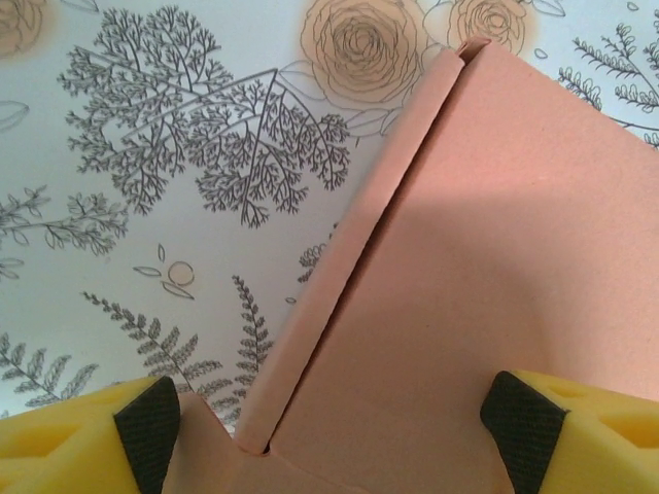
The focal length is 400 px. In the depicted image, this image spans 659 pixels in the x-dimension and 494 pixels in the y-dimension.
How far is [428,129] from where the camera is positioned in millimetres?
88

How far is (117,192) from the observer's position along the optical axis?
0.117 m

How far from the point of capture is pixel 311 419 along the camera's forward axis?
0.085 metres

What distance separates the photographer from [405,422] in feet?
0.289

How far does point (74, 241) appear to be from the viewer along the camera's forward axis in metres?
0.116

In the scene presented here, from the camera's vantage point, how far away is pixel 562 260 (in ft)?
0.302

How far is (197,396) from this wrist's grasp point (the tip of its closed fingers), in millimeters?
48

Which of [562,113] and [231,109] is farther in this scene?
[231,109]

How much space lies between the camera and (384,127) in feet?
0.413

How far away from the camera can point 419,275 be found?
0.287 feet

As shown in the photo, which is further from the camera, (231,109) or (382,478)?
(231,109)

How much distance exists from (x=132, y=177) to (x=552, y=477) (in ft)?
0.414

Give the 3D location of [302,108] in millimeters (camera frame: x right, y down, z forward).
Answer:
(-9, -43, 123)

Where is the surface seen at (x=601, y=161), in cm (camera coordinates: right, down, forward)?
(6.2, -2.0, 9.2)

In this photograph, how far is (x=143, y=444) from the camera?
0.261ft

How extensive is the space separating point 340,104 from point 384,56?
2.1 cm

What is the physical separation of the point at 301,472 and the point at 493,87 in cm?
9.4

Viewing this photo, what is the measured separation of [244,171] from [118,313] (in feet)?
0.184

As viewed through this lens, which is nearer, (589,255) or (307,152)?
(589,255)

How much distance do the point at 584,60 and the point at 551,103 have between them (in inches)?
2.53

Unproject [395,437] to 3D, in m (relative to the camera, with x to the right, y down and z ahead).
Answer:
(0.014, 0.042, 0.088)

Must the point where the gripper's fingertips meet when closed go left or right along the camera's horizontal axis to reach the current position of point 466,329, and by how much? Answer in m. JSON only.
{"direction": "right", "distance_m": 0.028}

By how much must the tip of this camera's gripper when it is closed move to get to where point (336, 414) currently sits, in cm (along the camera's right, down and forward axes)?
(-0.1, 0.1, -0.8)

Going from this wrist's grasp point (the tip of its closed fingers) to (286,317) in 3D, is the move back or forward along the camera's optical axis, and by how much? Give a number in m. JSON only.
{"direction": "forward", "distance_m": 0.030}

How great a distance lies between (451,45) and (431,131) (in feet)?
0.189
